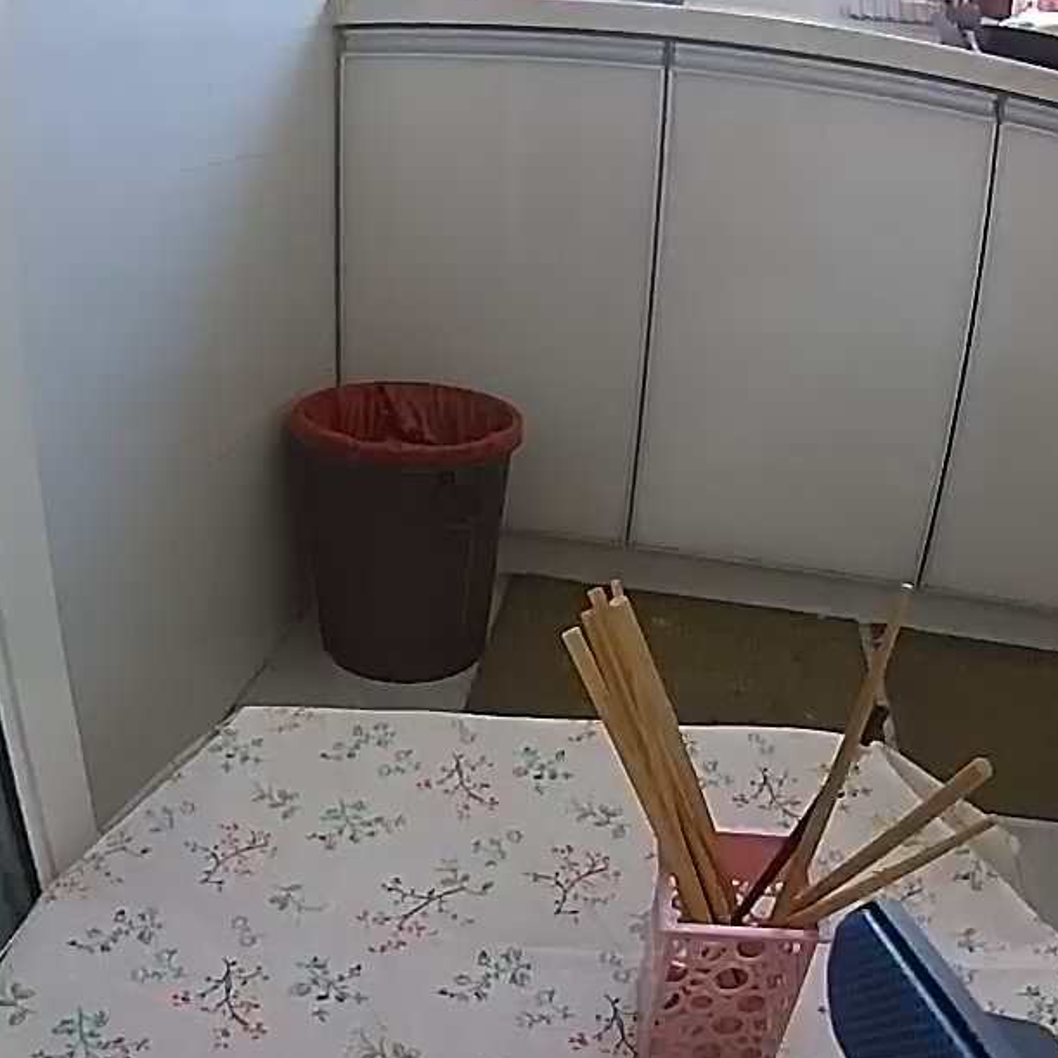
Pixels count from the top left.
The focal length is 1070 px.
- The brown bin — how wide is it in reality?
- 8.9 inches.
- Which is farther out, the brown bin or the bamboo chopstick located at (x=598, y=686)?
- The brown bin.
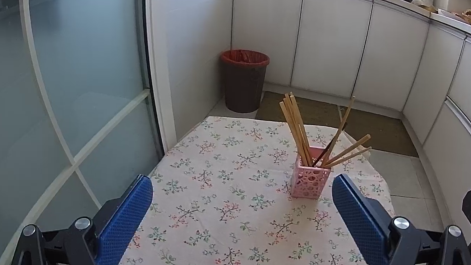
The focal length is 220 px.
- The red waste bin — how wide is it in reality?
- 8.5 inches.
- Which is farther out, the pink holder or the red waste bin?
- The red waste bin.
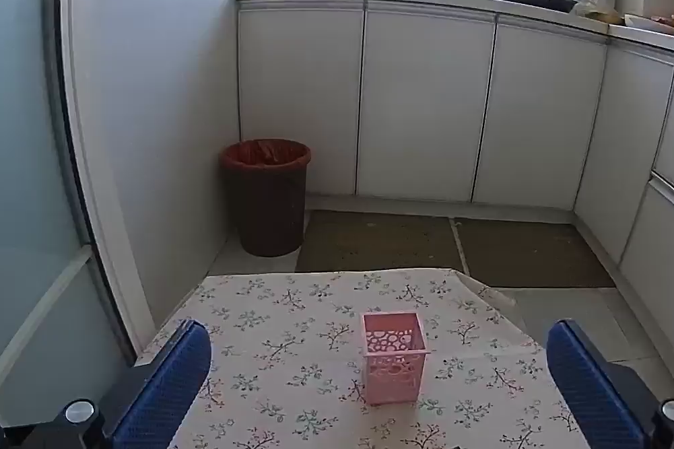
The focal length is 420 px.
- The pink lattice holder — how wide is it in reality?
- 2.7 inches.
